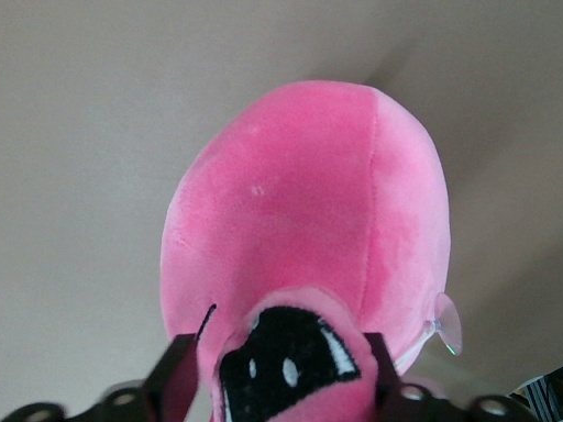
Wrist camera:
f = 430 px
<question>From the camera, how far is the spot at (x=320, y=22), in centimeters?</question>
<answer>46.8</answer>
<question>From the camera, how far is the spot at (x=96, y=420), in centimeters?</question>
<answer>11.2</answer>
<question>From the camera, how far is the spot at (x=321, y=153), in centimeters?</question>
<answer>18.3</answer>
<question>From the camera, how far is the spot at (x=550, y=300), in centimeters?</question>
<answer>67.4</answer>
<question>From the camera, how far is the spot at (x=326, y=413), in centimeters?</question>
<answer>11.5</answer>
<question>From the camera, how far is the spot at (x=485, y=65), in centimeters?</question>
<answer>47.1</answer>
